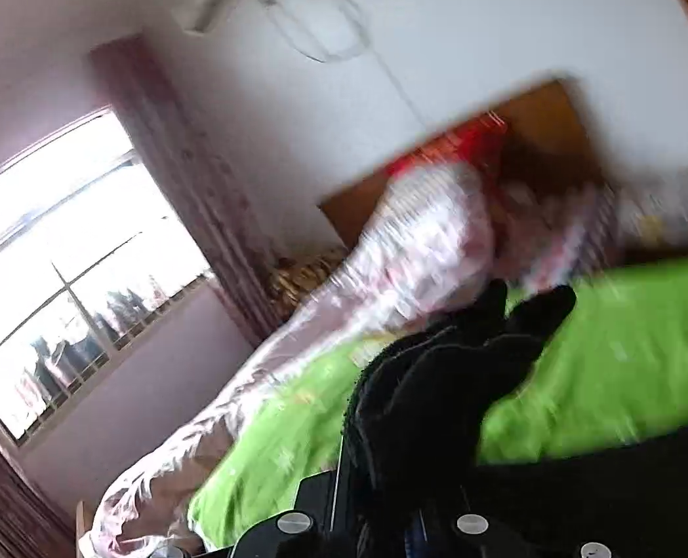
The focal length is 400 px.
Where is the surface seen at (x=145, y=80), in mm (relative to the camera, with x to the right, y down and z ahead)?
(-1324, -1393, 2270)

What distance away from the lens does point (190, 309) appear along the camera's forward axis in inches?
89.86

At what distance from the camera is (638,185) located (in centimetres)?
119.5

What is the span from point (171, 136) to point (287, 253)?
3.626 feet

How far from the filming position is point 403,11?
4.796ft

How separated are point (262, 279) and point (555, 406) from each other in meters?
2.186

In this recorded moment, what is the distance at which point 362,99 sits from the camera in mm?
1832

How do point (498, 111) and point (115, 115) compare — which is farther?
point (115, 115)

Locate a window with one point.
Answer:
(42, 266)

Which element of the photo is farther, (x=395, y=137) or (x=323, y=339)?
(x=395, y=137)

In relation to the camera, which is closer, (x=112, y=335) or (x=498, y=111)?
(x=498, y=111)

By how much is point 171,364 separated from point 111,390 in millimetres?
389

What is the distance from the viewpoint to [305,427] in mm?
581

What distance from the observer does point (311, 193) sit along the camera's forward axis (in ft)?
7.614

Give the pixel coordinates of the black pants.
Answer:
(442,384)

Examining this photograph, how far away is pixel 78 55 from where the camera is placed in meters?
2.024

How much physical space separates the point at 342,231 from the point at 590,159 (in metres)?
1.414

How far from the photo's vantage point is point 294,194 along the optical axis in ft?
7.898

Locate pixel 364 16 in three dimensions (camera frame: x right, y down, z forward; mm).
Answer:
(75, -1217, 1571)
